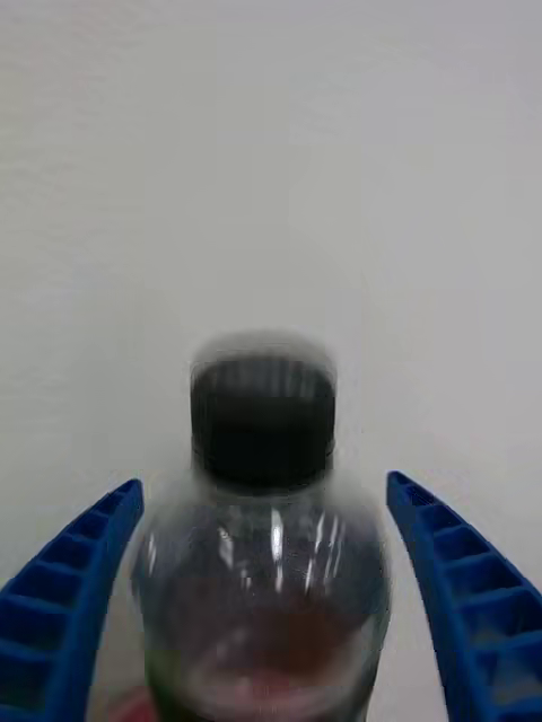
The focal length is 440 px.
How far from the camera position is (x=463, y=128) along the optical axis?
0.627ft

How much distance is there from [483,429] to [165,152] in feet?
0.64

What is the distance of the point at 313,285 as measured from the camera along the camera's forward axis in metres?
0.19

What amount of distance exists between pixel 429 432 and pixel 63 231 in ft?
0.61

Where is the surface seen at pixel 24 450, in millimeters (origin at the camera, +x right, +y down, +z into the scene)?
(-107, 38, 192)

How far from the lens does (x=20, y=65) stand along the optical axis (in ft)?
0.54

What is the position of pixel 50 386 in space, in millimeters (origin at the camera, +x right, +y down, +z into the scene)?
(-92, 10, 186)

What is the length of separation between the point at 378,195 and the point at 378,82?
0.146 ft

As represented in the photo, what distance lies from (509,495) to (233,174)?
8.50 inches

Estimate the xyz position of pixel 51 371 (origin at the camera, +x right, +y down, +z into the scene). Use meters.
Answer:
(-0.091, 0.003, 0.184)

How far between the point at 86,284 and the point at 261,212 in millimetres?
77

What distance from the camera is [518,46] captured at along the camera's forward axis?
189 mm

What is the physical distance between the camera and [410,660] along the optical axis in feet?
0.90

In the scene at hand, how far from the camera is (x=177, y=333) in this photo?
188 millimetres

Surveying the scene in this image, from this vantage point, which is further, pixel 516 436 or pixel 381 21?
pixel 516 436

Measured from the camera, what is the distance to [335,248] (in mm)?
193

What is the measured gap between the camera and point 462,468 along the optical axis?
0.23 meters

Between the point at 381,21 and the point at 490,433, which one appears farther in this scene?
the point at 490,433

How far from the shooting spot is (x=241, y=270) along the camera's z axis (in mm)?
187

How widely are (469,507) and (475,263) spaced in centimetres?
12.7
